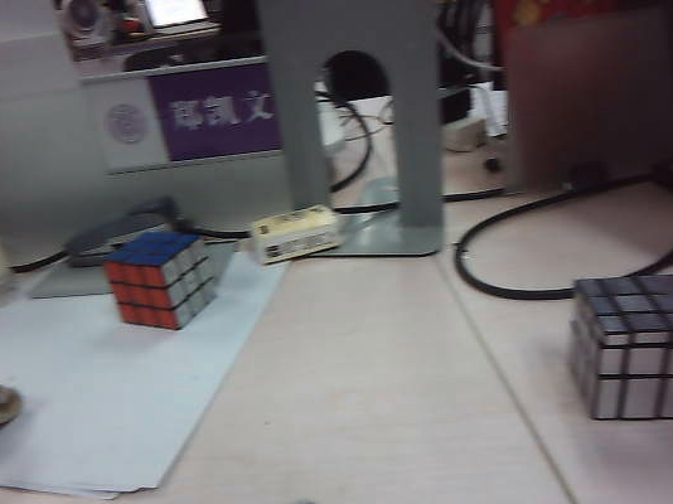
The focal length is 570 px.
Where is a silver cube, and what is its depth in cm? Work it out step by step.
Location: (645, 344)
Endpoints: (644, 275), (644, 418)
Size in pixels = 418 - 275 = 143 px
True size: about 7.6 cm
Distance from the camera = focal length * true size / size in pixels = 570 * 7.6 / 143 = 30.3 cm
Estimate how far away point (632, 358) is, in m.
0.28
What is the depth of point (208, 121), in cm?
53.5
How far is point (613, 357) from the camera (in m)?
0.28
